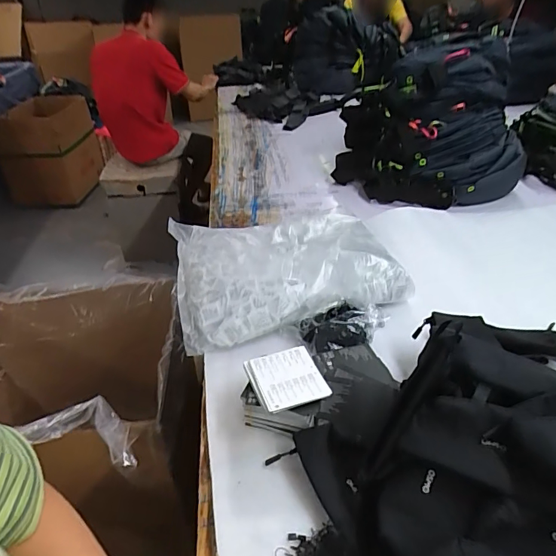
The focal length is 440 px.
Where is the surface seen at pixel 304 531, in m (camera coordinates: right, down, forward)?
(0.031, 0.305, 0.529)

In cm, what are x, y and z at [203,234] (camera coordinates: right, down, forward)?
(-16.8, -9.9, 99.5)

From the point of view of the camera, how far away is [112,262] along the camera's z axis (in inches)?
98.13

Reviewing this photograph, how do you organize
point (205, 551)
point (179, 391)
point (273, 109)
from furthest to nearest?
point (273, 109) → point (179, 391) → point (205, 551)

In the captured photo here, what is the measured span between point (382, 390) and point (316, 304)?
0.728 ft

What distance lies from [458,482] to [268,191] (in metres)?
1.018

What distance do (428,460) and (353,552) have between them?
0.440ft

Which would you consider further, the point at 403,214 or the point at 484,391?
the point at 403,214

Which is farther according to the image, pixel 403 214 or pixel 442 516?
pixel 403 214

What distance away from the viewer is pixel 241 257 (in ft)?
2.887

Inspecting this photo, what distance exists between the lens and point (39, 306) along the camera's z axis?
1.167 meters

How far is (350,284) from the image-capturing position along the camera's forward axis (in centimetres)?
85.6

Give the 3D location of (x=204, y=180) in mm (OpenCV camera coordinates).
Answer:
(-465, -612, 2774)

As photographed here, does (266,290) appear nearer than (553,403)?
No

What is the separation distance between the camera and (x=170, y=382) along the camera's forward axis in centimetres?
104.6

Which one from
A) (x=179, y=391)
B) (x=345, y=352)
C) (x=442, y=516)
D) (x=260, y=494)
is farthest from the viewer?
(x=179, y=391)

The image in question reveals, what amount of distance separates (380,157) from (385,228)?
1.456ft

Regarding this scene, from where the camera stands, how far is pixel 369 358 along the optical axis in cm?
74.0

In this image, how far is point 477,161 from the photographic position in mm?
1305

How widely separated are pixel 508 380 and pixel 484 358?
40 mm

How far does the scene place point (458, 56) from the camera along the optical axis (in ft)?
4.642

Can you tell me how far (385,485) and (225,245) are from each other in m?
0.556

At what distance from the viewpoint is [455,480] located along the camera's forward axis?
1.615 ft
